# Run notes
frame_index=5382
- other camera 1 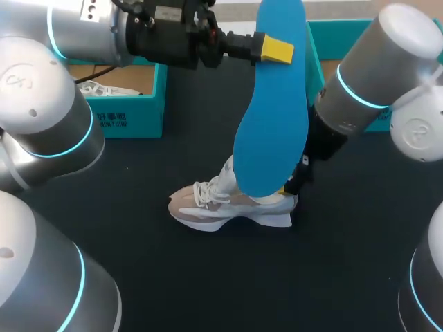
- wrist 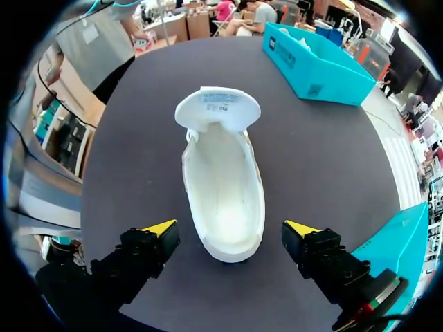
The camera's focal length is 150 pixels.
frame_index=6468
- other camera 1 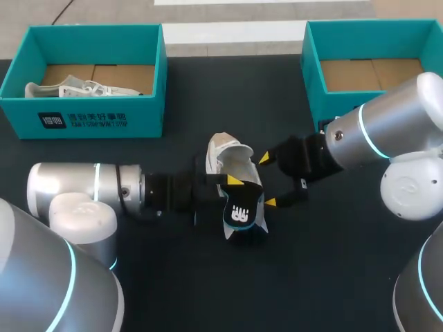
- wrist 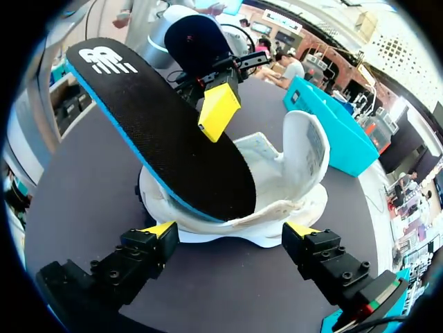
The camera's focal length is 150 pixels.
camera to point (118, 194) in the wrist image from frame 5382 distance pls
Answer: Depth: 24.5 cm.
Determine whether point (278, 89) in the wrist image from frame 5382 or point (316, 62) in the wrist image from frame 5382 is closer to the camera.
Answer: Should be point (316, 62) in the wrist image from frame 5382.
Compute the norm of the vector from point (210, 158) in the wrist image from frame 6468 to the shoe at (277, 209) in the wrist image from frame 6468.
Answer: Roughly 6.6 cm in a straight line.
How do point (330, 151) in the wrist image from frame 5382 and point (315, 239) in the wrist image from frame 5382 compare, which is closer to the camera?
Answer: Point (315, 239) in the wrist image from frame 5382 is nearer.
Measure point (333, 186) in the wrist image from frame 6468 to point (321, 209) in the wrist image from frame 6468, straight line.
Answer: It comes to 18.8 cm.
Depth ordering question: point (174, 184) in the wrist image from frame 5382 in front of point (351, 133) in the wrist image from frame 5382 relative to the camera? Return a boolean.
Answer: true
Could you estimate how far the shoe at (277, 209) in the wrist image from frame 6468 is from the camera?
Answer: About 11.1 cm.
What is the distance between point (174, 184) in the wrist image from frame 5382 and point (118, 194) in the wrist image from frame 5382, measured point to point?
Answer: Somewhere around 14.4 cm.
